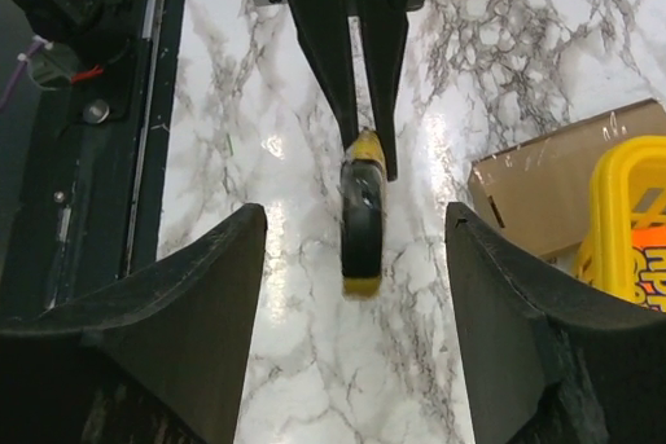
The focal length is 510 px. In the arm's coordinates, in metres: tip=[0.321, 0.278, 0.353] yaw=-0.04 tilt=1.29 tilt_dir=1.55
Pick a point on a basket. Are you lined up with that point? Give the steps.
Basket: at (649, 181)
Spot straight below the gripper: (354, 216)
Offset right in the image ≈ 0.140 m
Offset up in the image ≈ 0.046 m
Image right, in the arm's axes = (cos(yaw), sin(yaw)) = (cos(-0.04), sin(-0.04)) = (0.999, -0.040)
Image up, in the arm's axes = (-sin(yaw), cos(yaw)) = (0.040, 0.999)
Move = offset right × image right + offset up × image up = 0.140 × (0.999, -0.040) + 0.046 × (0.040, 0.999) = (0.142, 0.040) m
Goal = tip + move = (0.321, 0.278) + (0.142, 0.040) = (0.463, 0.318) m
Distance to move = √(0.142² + 0.040²) = 0.148 m
Lined up (within 0.02 m)? 0.148 ≥ 0.02, so no
